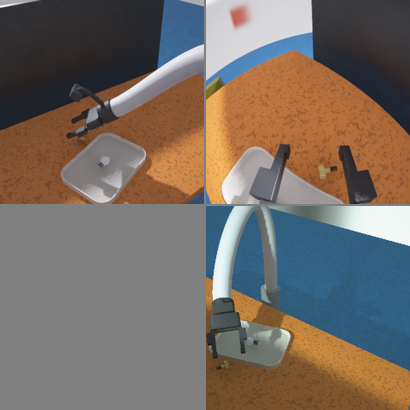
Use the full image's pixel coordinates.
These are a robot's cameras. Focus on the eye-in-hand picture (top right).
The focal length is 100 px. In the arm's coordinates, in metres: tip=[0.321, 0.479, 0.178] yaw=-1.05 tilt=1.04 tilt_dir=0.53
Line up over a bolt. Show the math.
Bolt: pixel (326, 170)
Where the gripper would land if lowered vertically: (315, 157)
Gap right in the picture ≈ 0.021 m
Gap up in the picture ≈ -0.028 m
Picture right, in the arm's axes = (cos(yaw), sin(yaw)) = (cos(-1.05), sin(-1.05)) = (0.498, -0.867)
Picture up, in the arm's axes = (-sin(yaw), cos(yaw)) = (0.867, 0.498)
Move = gap right · picture right + gap up · picture up = 0.021 · (0.498, -0.867) + (-0.028) · (0.867, 0.498) = (-0.014, -0.032) m
Target = tip + move = (0.321, 0.479) + (-0.014, -0.032) = (0.307, 0.447) m
Length of the move = √((-0.014)² + (-0.032)²) = 0.035 m
Lined up to begin with (within 0.02 m)? 0.035 ≥ 0.02, so no
